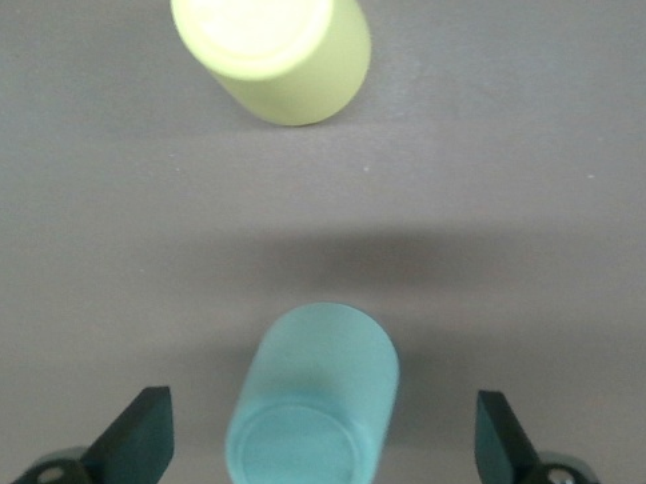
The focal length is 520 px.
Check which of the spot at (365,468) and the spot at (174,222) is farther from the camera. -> The spot at (174,222) is the more distant one.
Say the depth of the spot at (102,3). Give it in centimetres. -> Close to 26.0 centimeters.
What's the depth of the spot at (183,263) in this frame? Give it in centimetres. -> The camera is 27.3 centimeters from the spot at (183,263).
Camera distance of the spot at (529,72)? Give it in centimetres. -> Looks like 23.8 centimeters.
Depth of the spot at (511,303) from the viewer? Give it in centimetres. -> Somewhere near 25.3 centimeters.
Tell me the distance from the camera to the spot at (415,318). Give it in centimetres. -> Roughly 26.1 centimeters from the viewpoint.
